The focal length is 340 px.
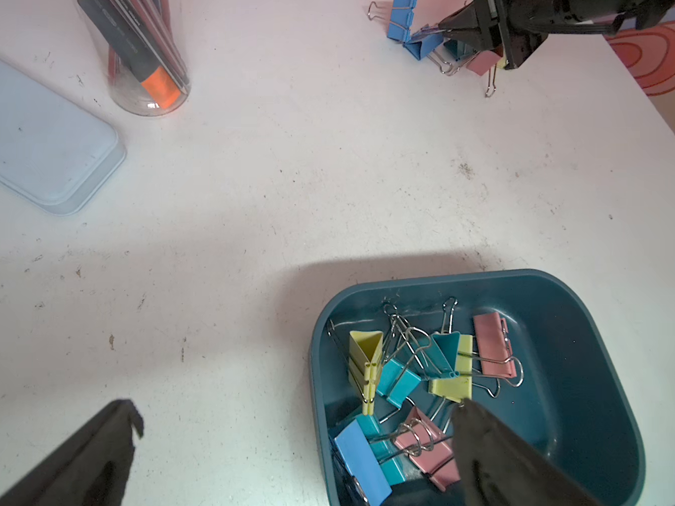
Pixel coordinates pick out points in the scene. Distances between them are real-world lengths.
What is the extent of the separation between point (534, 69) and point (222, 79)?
46.2cm

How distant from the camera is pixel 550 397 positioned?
1.147 feet

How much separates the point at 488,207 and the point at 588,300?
136 mm

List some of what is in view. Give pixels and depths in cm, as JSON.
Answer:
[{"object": "dark teal storage box", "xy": [580, 404], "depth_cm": 32.8}]

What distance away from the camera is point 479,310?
357 millimetres

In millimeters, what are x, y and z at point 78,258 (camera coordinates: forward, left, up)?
(262, 222, -5)

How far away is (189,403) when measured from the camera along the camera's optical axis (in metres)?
0.258

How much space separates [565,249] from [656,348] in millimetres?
125

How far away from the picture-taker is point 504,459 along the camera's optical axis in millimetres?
81

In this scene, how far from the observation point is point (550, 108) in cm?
51.2

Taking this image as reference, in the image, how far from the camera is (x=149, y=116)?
0.323m

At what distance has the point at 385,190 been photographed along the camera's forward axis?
0.382 m

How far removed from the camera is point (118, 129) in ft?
1.011

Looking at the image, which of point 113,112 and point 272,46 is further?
point 272,46

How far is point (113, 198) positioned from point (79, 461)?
281 millimetres

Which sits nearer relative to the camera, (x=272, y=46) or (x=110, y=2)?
(x=110, y=2)

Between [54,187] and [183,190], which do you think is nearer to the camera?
[54,187]

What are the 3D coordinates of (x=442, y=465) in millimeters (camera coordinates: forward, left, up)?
(285, -78, -152)
